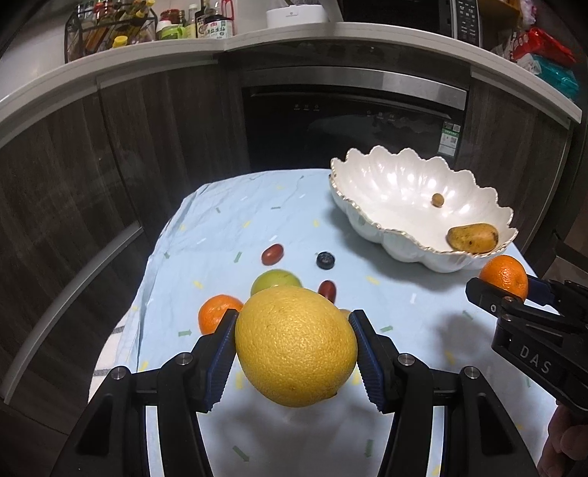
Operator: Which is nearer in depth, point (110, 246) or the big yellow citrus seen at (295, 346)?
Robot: The big yellow citrus seen at (295, 346)
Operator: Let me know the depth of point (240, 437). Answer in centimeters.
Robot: 12.5 cm
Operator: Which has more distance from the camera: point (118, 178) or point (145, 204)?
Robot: Point (145, 204)
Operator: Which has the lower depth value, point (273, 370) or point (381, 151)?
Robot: Point (273, 370)
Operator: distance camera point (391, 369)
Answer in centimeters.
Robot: 6.6 cm
